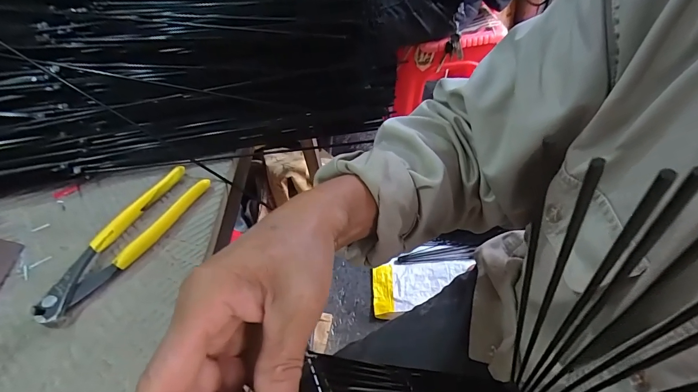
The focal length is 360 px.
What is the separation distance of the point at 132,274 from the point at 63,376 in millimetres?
81

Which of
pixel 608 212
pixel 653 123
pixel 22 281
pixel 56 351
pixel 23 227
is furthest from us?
pixel 23 227

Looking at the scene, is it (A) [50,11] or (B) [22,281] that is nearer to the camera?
(B) [22,281]

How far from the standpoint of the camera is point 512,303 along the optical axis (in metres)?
0.394

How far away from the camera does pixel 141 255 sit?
12.30 inches

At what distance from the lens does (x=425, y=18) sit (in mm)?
909

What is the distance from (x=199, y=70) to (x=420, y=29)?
2.341 feet

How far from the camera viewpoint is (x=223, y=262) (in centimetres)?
15.5

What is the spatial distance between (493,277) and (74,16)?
556mm

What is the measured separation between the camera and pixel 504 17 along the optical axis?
1390 mm

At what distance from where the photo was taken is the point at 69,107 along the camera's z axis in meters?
0.365

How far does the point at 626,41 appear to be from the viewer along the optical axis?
18.9 centimetres

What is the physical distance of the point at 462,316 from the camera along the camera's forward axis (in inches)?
16.31

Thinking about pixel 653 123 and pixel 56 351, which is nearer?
pixel 653 123

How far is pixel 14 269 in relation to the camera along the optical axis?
0.318m

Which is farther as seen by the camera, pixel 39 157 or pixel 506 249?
pixel 506 249

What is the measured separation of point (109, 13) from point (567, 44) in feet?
1.490

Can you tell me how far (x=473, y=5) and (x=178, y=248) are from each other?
0.917 m

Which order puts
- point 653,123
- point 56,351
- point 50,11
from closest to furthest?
point 653,123 < point 56,351 < point 50,11

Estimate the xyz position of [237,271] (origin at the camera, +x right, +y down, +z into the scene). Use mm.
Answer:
(-47, 32, 151)

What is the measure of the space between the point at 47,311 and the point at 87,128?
0.632ft

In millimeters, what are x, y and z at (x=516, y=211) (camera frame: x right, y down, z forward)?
(136, 13, 291)

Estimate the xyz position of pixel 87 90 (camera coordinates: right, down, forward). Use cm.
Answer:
(-27.1, -10.9, 37.0)
